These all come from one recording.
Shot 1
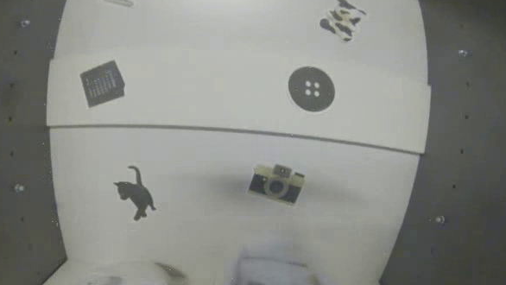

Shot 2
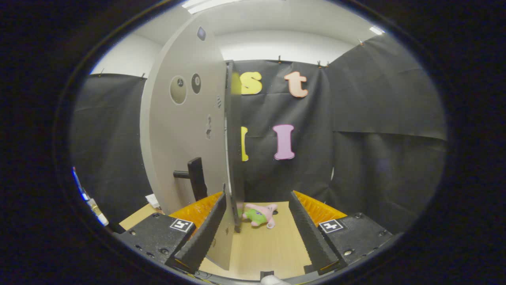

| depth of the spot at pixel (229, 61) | 41.3 cm. |
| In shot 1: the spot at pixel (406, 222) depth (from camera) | 24.8 cm. |
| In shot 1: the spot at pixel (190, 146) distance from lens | 23.3 cm. |
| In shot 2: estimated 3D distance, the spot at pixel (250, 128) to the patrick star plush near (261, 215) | 72.5 cm. |
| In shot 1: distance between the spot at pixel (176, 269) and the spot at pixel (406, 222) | 24.0 cm. |
